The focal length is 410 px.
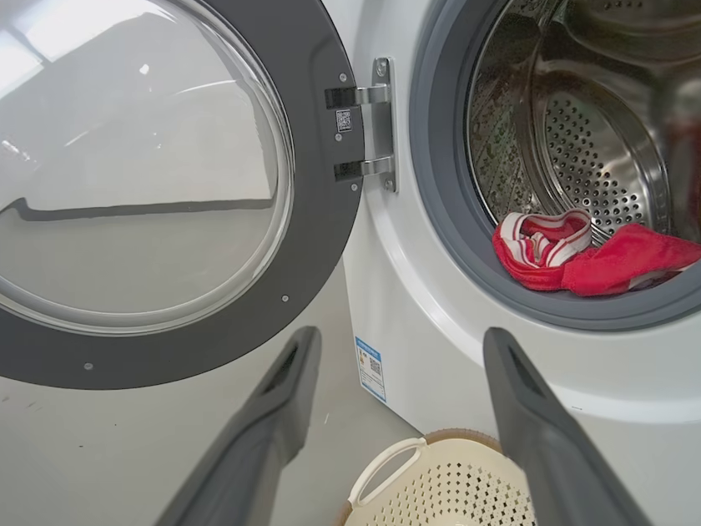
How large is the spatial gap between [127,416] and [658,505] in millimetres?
861

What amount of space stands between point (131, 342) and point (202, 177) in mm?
178

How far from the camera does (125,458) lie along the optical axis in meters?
0.702

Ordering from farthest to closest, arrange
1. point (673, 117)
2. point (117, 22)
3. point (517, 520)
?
point (673, 117) > point (517, 520) > point (117, 22)

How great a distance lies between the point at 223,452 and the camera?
71 millimetres

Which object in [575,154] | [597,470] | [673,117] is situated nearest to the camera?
[597,470]

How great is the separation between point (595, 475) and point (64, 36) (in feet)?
1.391

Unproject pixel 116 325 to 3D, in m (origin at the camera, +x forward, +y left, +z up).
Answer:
(0.413, 0.228, -0.061)

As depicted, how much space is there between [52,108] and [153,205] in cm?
10.2

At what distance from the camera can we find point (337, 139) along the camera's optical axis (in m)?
0.458

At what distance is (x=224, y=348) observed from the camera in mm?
476

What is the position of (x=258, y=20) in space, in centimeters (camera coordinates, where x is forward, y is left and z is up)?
(38.6, 8.0, 21.2)

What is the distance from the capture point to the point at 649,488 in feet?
1.067

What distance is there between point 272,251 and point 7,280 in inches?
8.95

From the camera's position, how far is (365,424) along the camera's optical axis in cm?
70.2

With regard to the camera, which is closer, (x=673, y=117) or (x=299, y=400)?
(x=299, y=400)

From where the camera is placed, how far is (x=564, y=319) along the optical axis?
373 millimetres

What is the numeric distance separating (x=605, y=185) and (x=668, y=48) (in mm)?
202

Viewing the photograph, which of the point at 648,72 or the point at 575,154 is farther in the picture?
the point at 575,154

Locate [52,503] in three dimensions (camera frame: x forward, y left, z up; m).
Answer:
(0.632, 0.468, -0.376)

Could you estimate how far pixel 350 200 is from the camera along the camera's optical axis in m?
0.493

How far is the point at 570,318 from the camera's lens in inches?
14.50

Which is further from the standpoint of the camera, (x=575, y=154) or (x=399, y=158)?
(x=575, y=154)
